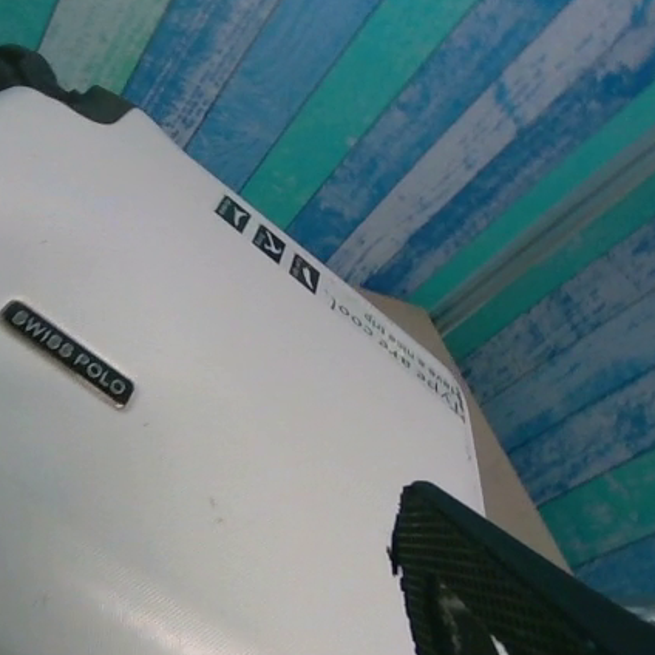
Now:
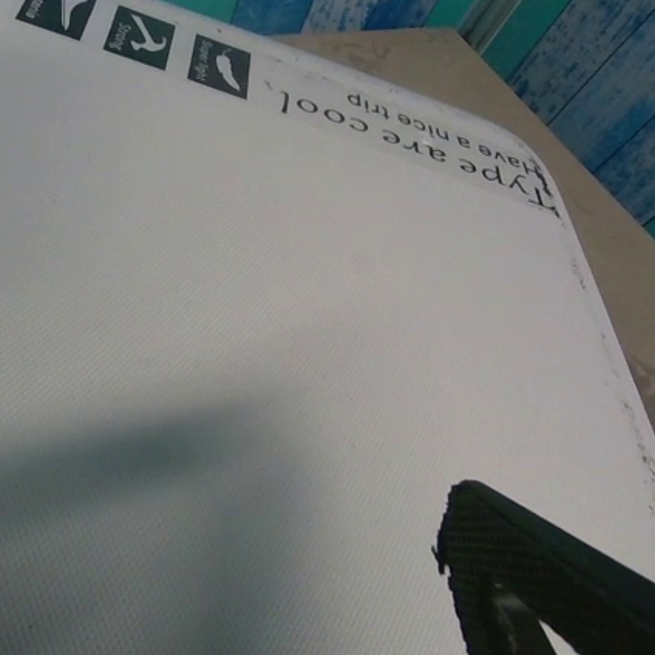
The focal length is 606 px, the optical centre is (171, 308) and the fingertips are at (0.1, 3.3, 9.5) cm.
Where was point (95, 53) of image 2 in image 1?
[248, 243]
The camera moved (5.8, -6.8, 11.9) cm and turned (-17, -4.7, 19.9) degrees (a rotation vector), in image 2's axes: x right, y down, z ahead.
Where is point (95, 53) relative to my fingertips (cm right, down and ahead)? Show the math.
In image 1: (248, 243)
Lens distortion: small
Without the rotation = (248, 243) rotated by (17, 4.7, -19.9) degrees = (245, 16)
Parallax in x = 245 - 95 = 150 px
Pixels from centre = 245 - 171 = 74 px
Depth = (focal length · move right - pixels from centre · move ahead) / parallax = (606 · 5.8 - 74 · 11.9) / 150 = (3514.8 - 880.6) / 150 = 2634.2 / 150 = 17.6 cm
Right of the camera = (x - centre x) · depth / focal length = (95 - 171) · 17.6 / 606 = -2.2 cm
Down from the camera = (y - centre y) · depth / focal length = (53 - 308) · 17.6 / 606 = -7.4 cm
Offset = (right, down, depth) - fingertips = (-2.2, -7.4, 17.6) - (0.1, 3.3, 9.5) = (-2.3, -10.7, 8.1) cm
Between the fingers? no
